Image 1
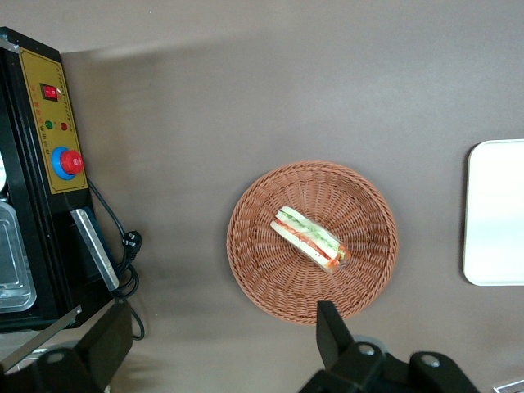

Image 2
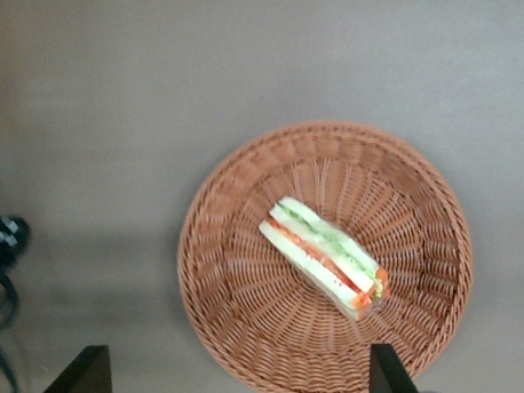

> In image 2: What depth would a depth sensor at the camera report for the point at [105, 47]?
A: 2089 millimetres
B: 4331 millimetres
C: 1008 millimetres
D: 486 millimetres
D
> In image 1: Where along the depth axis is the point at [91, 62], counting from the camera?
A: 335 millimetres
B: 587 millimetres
B
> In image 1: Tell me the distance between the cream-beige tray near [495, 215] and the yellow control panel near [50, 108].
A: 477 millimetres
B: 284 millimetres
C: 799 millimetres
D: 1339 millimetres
C
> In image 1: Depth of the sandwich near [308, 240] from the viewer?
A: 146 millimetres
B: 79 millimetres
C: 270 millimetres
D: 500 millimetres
D
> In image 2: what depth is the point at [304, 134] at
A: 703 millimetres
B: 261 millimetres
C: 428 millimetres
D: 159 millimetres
C
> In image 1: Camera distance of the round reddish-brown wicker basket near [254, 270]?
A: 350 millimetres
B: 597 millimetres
B
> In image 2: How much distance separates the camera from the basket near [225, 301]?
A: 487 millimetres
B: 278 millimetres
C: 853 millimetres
A
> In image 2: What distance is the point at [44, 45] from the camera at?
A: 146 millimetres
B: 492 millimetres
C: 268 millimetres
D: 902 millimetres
B
